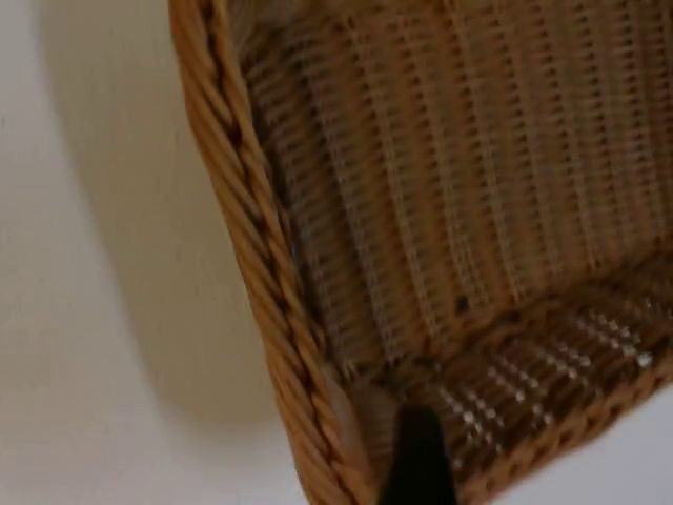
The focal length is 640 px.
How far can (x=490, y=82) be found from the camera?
260 millimetres

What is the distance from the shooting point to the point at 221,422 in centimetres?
24.3

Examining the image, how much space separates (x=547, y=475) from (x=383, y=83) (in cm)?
19.6

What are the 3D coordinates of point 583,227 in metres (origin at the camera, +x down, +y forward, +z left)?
(-0.016, 0.282, -0.105)

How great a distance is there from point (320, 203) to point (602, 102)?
0.457 ft

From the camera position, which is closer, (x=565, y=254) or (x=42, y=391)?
(x=42, y=391)

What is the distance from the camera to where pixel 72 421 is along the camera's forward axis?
22.2 centimetres

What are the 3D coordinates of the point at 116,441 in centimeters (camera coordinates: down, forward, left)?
(6.2, 22.8, 7.9)

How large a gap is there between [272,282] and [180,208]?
0.075 metres

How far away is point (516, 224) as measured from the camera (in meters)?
0.270

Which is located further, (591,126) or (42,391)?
(591,126)

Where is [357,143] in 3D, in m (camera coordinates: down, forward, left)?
(-0.045, 0.240, -0.006)

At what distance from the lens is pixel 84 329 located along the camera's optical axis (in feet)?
0.730

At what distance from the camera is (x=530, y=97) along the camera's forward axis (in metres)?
0.269

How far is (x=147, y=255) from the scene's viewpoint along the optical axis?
23.0 centimetres

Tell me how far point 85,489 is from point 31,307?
0.216ft

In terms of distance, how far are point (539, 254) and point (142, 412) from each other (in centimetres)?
17.0

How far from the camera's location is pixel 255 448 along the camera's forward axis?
0.249 meters

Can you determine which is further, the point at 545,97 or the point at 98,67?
the point at 545,97

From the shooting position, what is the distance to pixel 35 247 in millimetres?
216

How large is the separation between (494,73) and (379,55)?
52 millimetres
